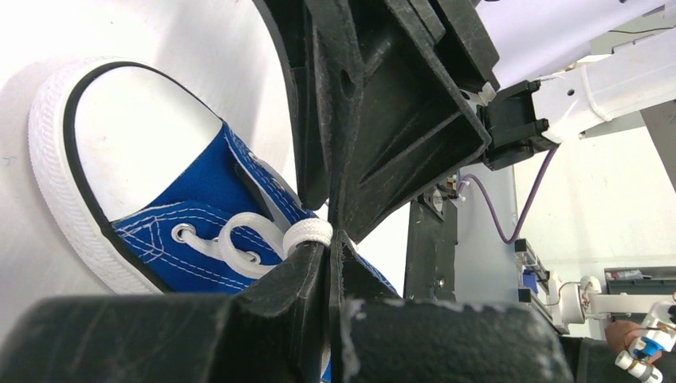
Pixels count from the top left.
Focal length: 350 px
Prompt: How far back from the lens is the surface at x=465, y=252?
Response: ~541 millimetres

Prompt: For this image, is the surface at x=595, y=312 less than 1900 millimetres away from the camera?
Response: yes

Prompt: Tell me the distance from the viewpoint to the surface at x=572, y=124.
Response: ~354 millimetres

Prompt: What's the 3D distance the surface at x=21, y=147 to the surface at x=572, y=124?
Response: ~429 millimetres

